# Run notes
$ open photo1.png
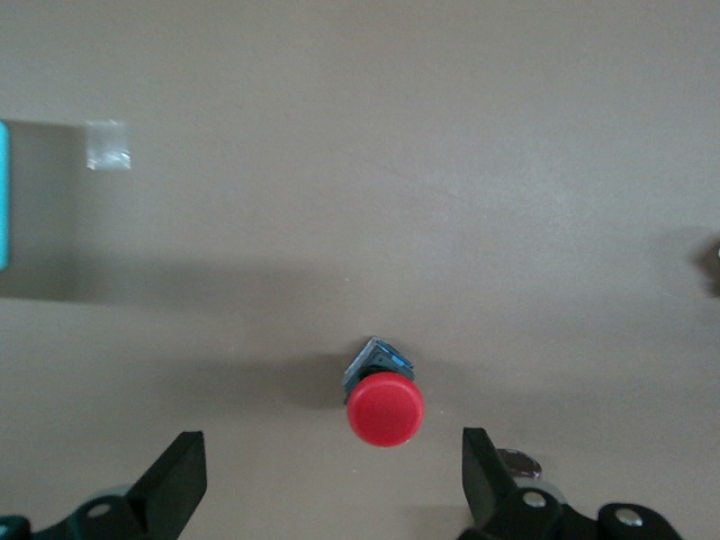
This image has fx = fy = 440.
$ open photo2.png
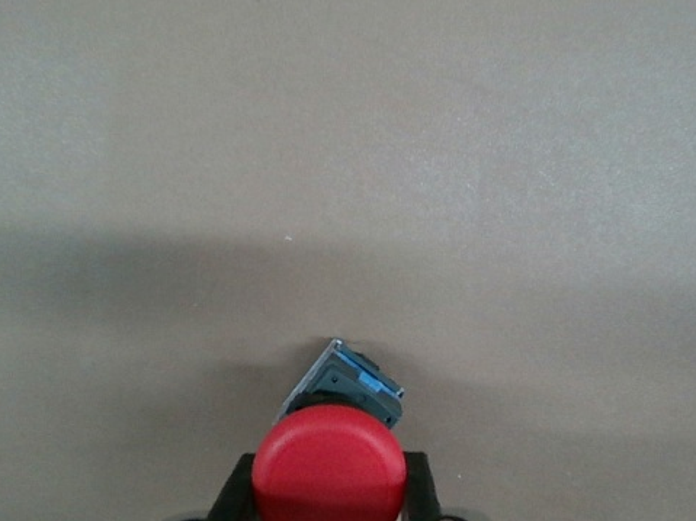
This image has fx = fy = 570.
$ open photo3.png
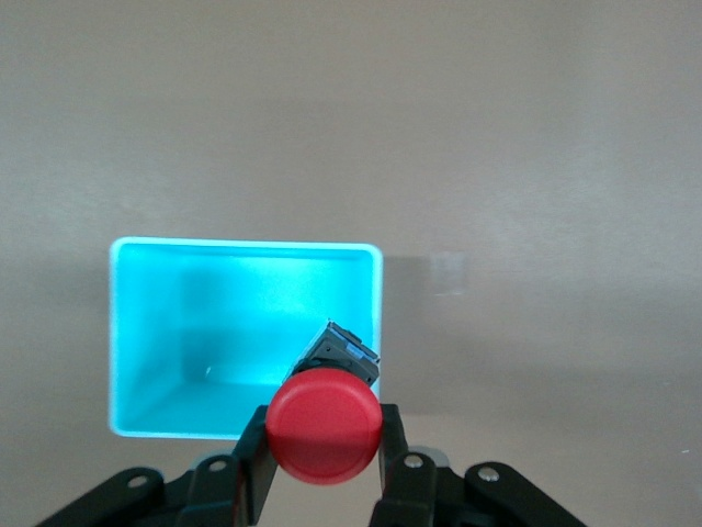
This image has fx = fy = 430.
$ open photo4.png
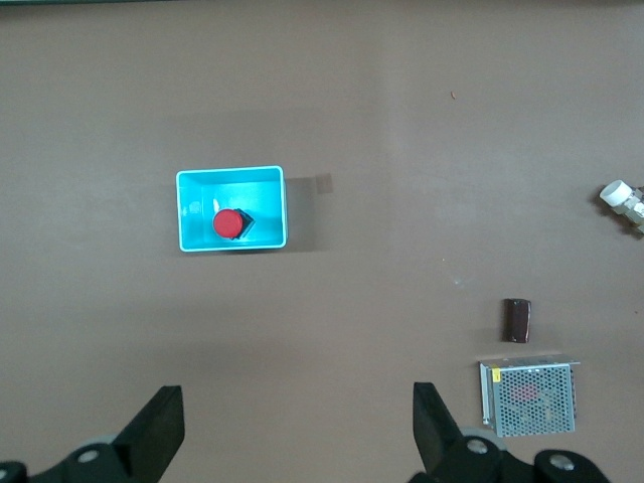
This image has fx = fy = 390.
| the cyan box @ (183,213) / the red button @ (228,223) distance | 7.2 centimetres |
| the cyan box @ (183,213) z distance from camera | 52.9 centimetres |
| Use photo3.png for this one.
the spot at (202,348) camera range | 29.4 centimetres |
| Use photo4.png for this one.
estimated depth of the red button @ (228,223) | 50.9 centimetres |
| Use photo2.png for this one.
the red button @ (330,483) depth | 13.3 centimetres |
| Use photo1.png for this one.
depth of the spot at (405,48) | 27.5 centimetres |
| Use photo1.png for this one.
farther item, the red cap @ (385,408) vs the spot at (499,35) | the spot at (499,35) |
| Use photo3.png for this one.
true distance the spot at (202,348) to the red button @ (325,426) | 18.7 centimetres |
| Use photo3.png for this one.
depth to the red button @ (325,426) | 13.4 centimetres |
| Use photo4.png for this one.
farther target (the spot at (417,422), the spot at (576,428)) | the spot at (576,428) |
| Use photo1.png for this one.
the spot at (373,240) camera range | 28.5 centimetres |
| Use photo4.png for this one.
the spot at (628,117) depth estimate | 56.3 centimetres |
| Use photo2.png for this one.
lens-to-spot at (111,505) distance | 21.3 centimetres |
